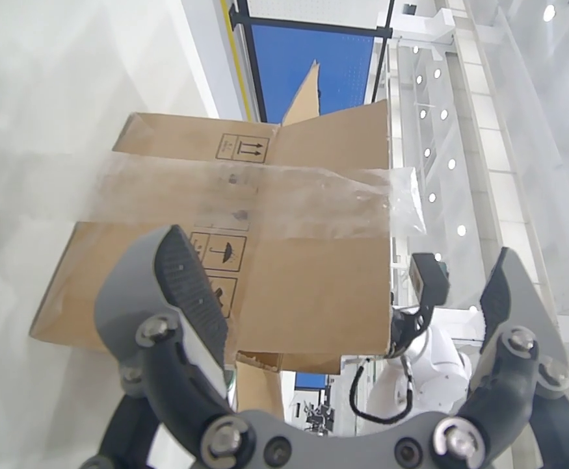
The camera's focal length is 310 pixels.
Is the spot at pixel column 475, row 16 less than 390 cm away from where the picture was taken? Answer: No.
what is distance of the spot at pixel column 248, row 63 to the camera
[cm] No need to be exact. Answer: About 261 cm.
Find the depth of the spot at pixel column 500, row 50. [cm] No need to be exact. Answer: About 559 cm.
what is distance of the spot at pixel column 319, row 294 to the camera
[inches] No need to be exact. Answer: About 9 in.
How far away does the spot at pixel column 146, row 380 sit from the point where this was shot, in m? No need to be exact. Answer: About 0.08 m.
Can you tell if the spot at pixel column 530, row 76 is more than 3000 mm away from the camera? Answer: Yes.
